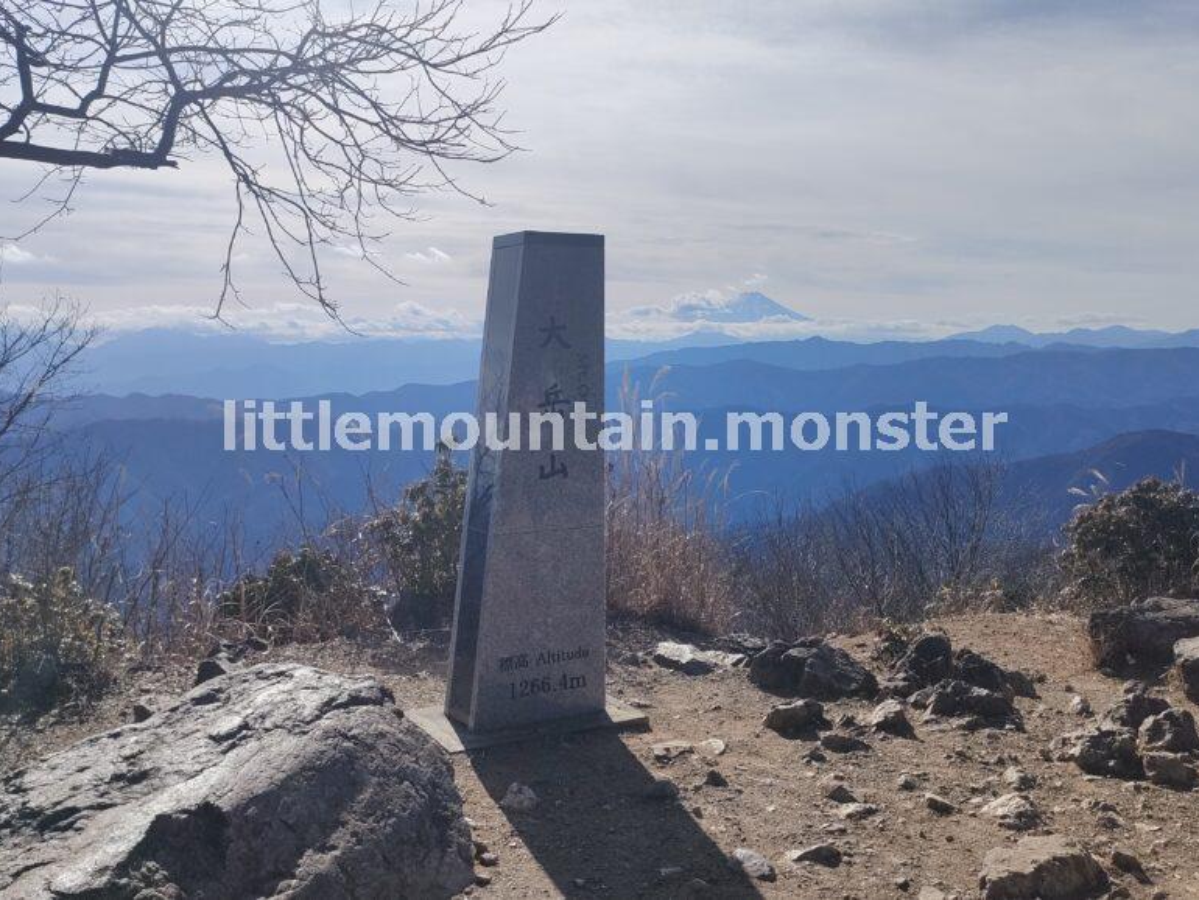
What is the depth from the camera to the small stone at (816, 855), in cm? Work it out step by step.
Opposite edges: (792, 853), (843, 859)
Physical size across the line of sight: about 16.7 cm
Apparent size = sqrt((843 - 792)^2 + (859 - 853)^2) = 51 px
Focal length: about 1200 px
Depth = focal length * physical size / apparent size = 1200 * 16.7 / 51 = 392.9 cm
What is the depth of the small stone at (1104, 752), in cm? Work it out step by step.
Opposite edges: (1055, 747), (1141, 754)
Physical size across the line of sight: about 32.3 cm
Apparent size = sqrt((1141 - 1055)^2 + (754 - 747)^2) = 86 px
Depth = focal length * physical size / apparent size = 1200 * 32.3 / 86 = 450.7 cm
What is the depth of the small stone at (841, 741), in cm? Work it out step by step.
Opposite edges: (819, 744), (869, 747)
Physical size across the line of sight: about 20.6 cm
Apparent size = sqrt((869 - 819)^2 + (747 - 744)^2) = 50 px
Depth = focal length * physical size / apparent size = 1200 * 20.6 / 50 = 494.4 cm
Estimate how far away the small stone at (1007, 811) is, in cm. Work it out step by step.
Opposite edges: (978, 810), (1042, 821)
Physical size across the line of sight: about 22.2 cm
Apparent size = sqrt((1042 - 978)^2 + (821 - 810)^2) = 65 px
Depth = focal length * physical size / apparent size = 1200 * 22.2 / 65 = 409.8 cm
